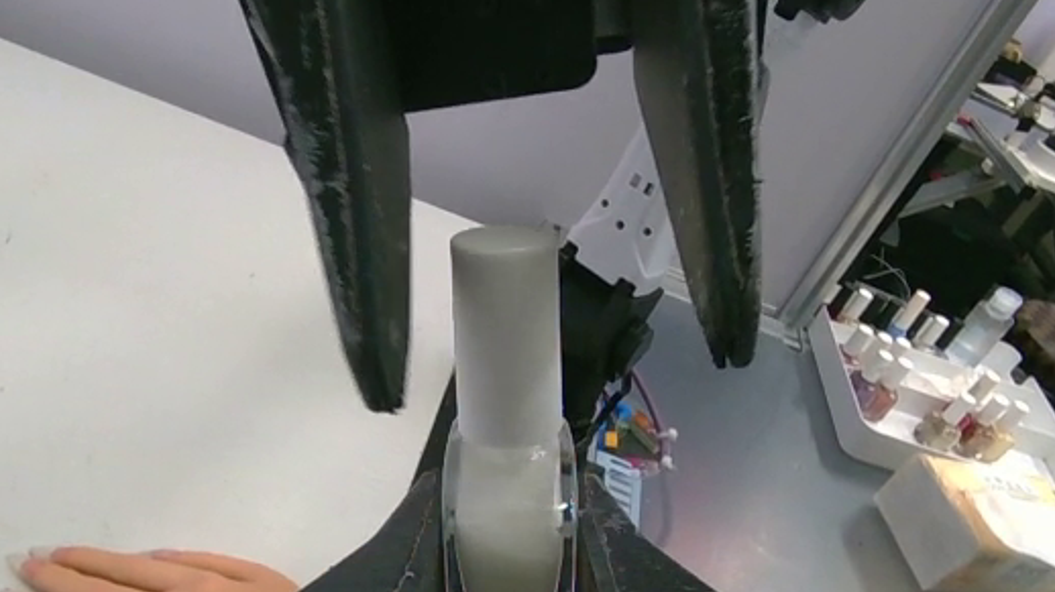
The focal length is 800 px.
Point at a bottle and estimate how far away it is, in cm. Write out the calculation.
Pixel: (990, 318)
Edge pixels: (959, 361), (1012, 291)
Size in the image = √((1012 - 959)² + (361 - 291)²) = 88 px
Physical size ≈ 8.9 cm
Depth = focal length · physical size / size in the image = 800 · 8.9 / 88 = 80.9 cm
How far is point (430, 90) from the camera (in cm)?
15.4
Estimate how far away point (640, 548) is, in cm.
10.8
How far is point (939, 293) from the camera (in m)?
2.681
